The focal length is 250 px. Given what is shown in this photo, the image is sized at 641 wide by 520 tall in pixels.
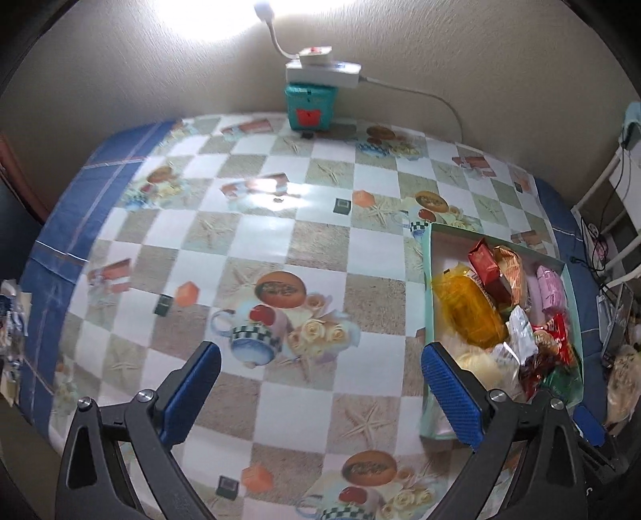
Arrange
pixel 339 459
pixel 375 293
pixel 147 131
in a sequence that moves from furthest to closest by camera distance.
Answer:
pixel 147 131, pixel 375 293, pixel 339 459

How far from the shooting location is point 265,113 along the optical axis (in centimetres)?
39.9

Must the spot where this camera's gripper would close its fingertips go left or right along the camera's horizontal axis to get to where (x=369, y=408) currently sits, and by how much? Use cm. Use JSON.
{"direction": "right", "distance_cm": 4.6}

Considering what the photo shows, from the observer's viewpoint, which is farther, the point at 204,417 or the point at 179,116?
the point at 179,116

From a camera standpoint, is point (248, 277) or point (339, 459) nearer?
point (339, 459)

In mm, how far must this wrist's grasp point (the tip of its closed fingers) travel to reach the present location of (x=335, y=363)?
99

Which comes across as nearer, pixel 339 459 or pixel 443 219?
pixel 339 459

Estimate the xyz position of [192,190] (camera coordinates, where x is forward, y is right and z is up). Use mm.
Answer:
(303, -181, 121)

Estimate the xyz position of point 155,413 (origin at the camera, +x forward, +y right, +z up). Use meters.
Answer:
(0.058, -0.054, -0.045)

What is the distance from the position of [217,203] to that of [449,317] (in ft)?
1.022

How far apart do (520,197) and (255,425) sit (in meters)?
0.557

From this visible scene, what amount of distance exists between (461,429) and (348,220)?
0.255m

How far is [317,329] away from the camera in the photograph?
0.754 feet

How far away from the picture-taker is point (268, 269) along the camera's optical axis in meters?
0.256

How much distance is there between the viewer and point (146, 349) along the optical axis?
20.7 cm

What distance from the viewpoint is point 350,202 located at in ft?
0.986

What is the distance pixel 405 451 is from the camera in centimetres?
17.9

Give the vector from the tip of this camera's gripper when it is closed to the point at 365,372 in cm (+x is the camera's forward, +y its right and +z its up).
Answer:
(8.4, 4.3, -5.6)

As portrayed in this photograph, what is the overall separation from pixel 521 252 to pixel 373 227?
22.7 centimetres

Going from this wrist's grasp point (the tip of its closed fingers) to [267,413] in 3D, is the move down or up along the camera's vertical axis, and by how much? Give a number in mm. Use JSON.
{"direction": "down", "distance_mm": 90}

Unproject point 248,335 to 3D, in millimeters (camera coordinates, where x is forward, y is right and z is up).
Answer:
(224, -68, -58)

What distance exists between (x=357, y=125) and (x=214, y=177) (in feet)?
0.891

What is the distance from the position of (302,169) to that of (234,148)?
129 millimetres

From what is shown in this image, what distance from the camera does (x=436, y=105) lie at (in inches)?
13.36

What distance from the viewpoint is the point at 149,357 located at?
0.204 metres

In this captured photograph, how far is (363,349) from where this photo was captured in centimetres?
22.4

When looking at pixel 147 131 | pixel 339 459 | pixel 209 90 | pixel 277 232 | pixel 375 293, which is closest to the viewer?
pixel 339 459
